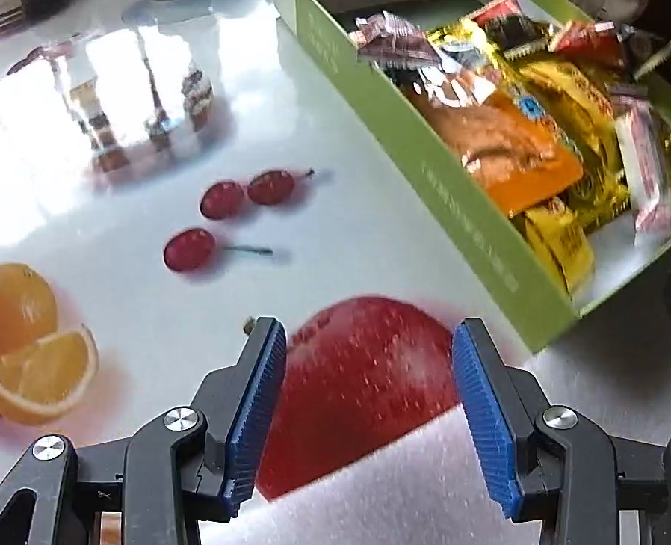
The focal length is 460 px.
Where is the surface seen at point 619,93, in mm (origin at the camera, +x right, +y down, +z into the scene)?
(128, -78, 167)

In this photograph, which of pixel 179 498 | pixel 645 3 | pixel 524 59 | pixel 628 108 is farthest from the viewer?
pixel 645 3

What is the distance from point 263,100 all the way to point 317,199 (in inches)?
2.61

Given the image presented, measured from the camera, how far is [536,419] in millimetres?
78

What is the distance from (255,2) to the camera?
0.257 metres

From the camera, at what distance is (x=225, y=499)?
0.226ft

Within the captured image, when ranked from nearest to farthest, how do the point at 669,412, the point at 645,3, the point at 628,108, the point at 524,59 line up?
the point at 669,412
the point at 628,108
the point at 524,59
the point at 645,3

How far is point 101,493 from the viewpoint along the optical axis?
0.226ft

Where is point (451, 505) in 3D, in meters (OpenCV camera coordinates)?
(0.033, 0.071, 0.123)

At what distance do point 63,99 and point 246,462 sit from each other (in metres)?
0.227

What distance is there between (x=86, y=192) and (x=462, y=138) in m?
0.161

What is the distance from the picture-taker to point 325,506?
12.3 cm

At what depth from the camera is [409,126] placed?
16.4 cm

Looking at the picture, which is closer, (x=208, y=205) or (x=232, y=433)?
(x=232, y=433)

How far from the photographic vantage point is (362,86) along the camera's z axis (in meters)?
0.186

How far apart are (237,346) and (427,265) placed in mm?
74

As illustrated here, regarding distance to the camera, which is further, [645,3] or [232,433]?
[645,3]

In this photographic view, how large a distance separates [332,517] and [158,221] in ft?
0.413

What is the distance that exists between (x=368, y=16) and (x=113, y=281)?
204mm

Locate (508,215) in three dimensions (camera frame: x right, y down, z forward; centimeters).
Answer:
(5.9, -1.9, 14.9)

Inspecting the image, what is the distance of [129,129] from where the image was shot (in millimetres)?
199

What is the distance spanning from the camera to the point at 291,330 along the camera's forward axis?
0.510 feet

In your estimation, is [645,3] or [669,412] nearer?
[669,412]
